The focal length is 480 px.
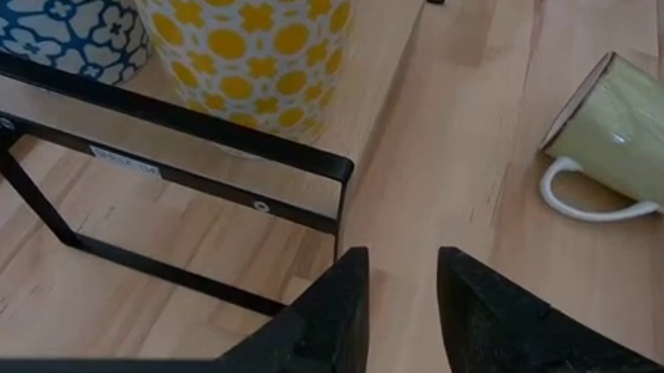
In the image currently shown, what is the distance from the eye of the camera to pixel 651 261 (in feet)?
1.176

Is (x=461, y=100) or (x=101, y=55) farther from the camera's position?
(x=461, y=100)

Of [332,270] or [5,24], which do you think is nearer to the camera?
[332,270]

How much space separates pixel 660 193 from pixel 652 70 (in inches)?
8.48

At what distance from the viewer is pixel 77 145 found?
231 millimetres

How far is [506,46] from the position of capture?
49.4cm

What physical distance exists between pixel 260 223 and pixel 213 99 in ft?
0.644

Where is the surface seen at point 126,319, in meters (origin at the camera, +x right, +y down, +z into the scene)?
(-0.136, 0.088, 0.325)

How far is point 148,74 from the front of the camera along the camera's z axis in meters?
0.244

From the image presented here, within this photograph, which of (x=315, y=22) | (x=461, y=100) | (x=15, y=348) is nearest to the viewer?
(x=315, y=22)

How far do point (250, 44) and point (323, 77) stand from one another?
0.132 ft

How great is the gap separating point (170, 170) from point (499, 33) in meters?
0.416

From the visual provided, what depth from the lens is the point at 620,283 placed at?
0.348m

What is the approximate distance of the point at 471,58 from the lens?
0.481 meters

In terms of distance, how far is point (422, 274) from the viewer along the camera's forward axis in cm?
34.9

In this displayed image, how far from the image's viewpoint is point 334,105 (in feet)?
0.781

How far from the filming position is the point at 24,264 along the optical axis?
1.132ft

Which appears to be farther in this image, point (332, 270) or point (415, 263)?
point (415, 263)

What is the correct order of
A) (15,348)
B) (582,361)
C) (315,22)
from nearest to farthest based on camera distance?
(582,361), (315,22), (15,348)

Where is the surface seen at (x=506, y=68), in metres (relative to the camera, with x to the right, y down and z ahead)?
(0.179, -0.120, 0.475)

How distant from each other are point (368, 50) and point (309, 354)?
0.223m

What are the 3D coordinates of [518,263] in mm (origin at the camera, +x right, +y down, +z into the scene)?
(143, 59, 355)

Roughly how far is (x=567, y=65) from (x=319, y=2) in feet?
1.382
